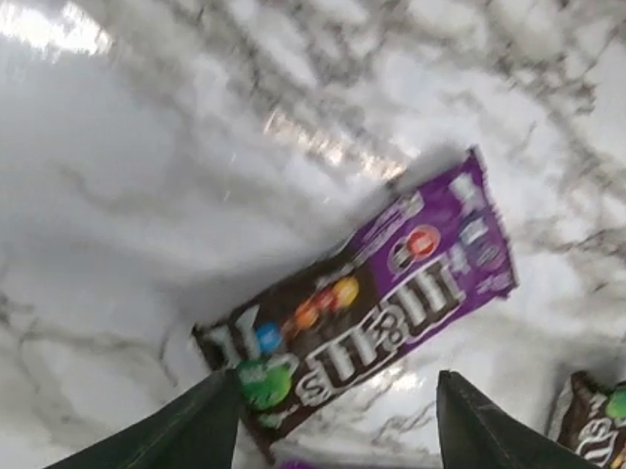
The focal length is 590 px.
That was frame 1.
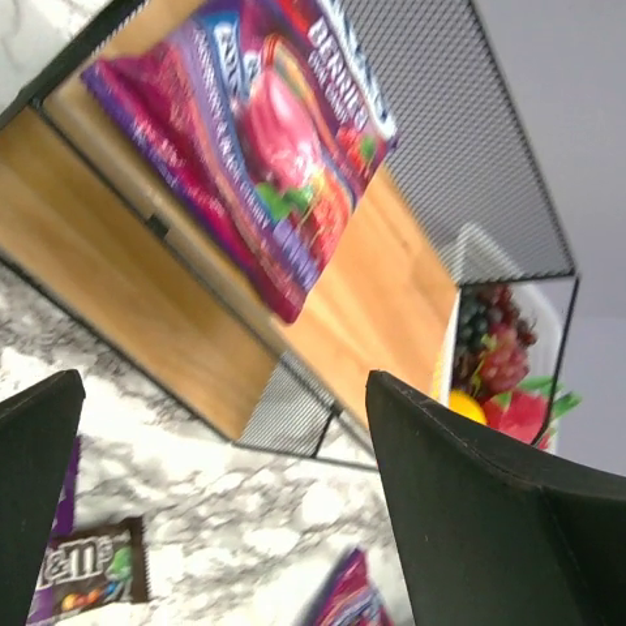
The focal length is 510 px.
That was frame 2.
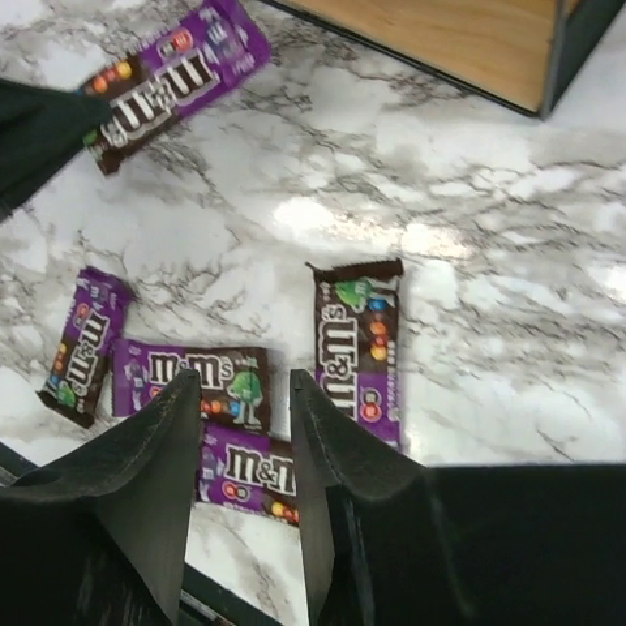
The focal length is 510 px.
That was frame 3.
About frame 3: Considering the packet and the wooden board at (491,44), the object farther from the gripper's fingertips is the wooden board.
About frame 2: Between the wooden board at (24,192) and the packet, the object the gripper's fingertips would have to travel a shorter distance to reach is the packet.
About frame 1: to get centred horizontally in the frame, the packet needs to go left.
